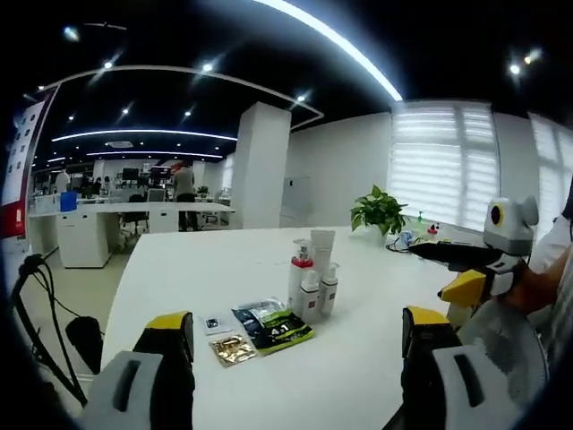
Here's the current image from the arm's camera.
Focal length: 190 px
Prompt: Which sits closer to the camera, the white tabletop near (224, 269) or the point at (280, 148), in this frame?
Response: white tabletop near (224, 269)

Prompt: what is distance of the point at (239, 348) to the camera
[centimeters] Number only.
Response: 26.0

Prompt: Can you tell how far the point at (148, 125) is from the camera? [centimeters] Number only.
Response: 327.3

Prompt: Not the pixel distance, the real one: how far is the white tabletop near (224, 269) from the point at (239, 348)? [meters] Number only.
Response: 0.350

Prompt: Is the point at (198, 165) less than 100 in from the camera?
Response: No.

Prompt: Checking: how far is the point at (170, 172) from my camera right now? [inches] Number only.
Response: 161.8

